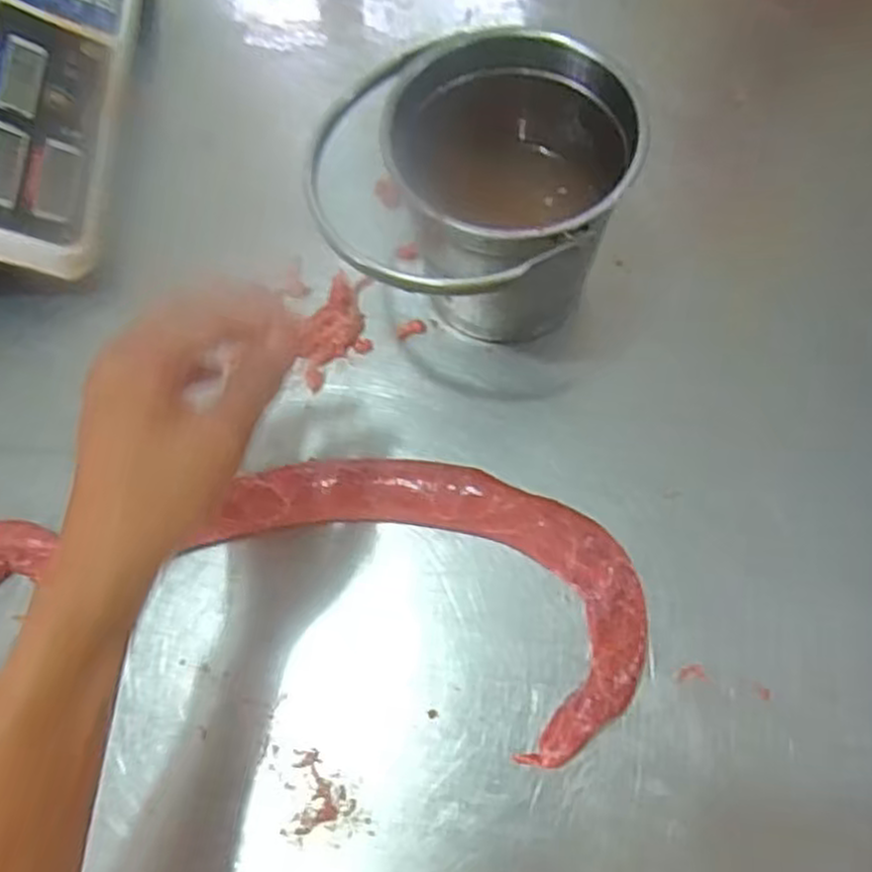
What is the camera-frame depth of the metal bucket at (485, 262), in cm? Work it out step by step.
Edges: (577, 40), (444, 322)
Physical size parallel to the image plane ≈ 18.5 cm
Size in pixels = √((577 - 444)² + (322 - 40)²) = 312 px
Focal length ≈ 760 px
Distance from the camera = focal length × physical size / size in pixels = 760 × 18.5 / 312 = 45.1 cm
